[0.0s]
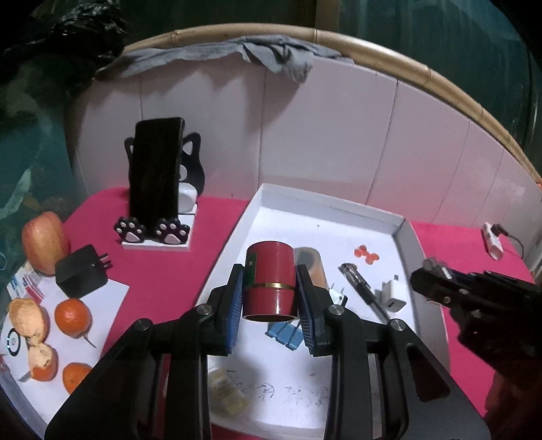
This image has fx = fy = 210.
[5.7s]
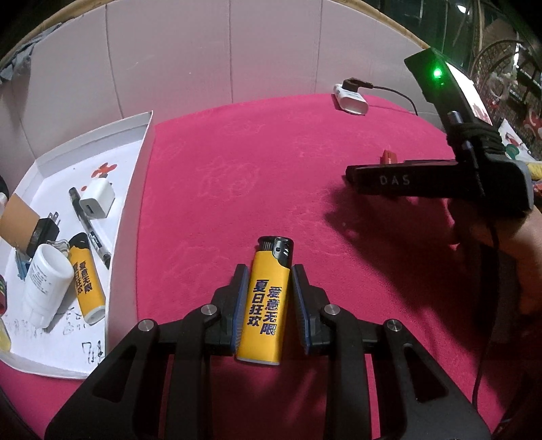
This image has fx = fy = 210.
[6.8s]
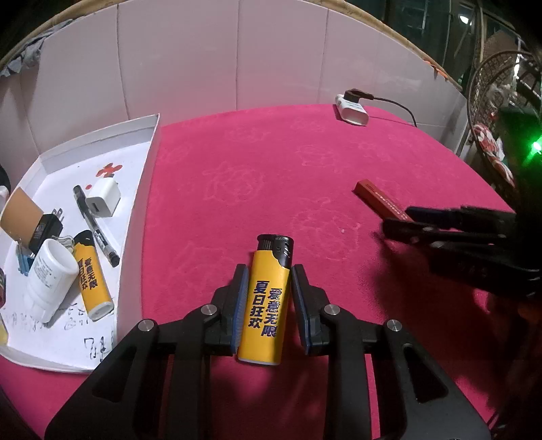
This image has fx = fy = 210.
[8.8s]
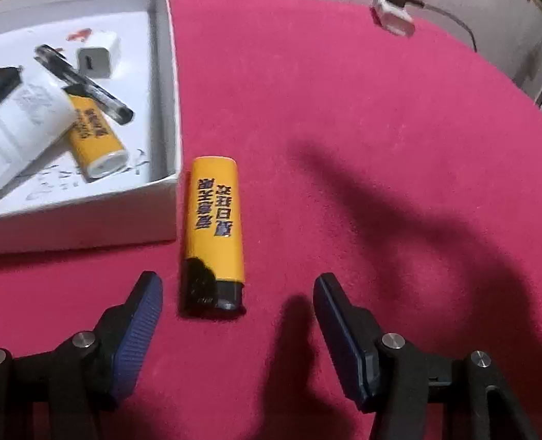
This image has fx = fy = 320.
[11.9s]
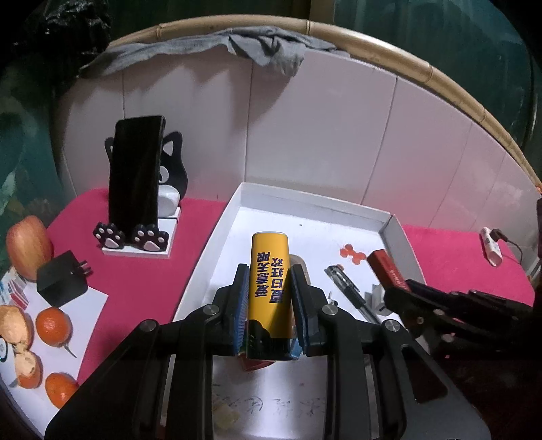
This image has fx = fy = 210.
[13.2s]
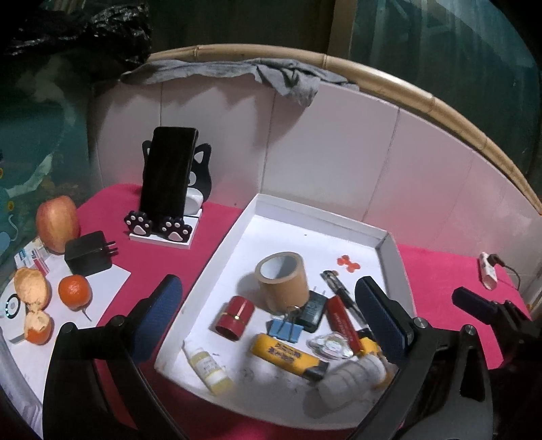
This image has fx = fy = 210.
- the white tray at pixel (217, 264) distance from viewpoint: 23.9cm
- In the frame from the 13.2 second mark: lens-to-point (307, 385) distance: 15.6cm
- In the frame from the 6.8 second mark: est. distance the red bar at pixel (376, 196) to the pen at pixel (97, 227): 26.5cm
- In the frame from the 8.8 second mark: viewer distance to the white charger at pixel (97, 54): 17.5cm
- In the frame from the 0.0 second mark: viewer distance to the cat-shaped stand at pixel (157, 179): 24.0cm
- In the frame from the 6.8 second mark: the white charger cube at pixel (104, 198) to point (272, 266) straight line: 15.8cm
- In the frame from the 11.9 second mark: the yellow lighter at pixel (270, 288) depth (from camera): 11.1cm
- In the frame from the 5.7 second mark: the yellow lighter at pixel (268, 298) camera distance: 11.0cm
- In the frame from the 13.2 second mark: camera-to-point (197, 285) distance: 19.5cm
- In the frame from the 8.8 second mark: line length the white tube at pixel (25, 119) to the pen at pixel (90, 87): 7.3cm
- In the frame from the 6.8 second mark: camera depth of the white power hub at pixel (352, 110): 33.3cm
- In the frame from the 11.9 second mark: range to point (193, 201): 32.1cm
